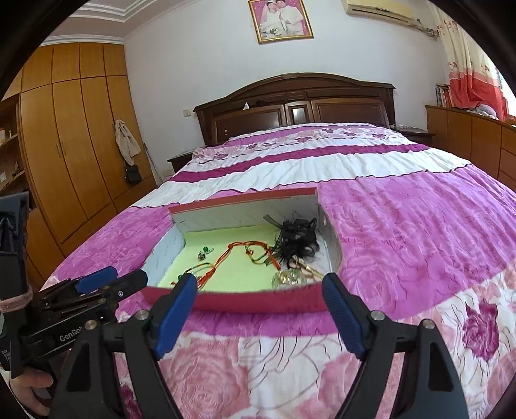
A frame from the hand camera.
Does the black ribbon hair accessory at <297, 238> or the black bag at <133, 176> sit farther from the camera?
The black bag

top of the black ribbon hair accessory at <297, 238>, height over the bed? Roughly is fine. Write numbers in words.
Thirty-eight millimetres

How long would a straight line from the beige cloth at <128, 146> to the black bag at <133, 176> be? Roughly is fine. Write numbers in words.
Three hundred sixty-five millimetres

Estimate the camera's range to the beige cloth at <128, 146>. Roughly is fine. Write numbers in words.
One thousand seven hundred sixty-nine millimetres

